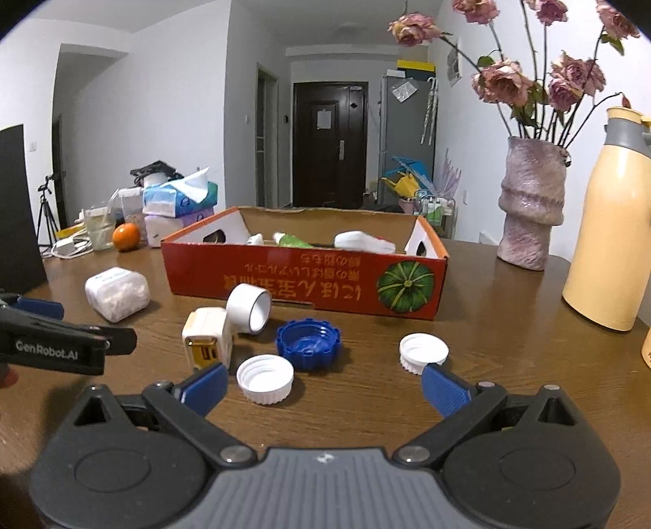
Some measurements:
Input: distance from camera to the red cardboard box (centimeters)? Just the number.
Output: 32.2
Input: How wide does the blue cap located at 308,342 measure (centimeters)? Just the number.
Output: 5.1
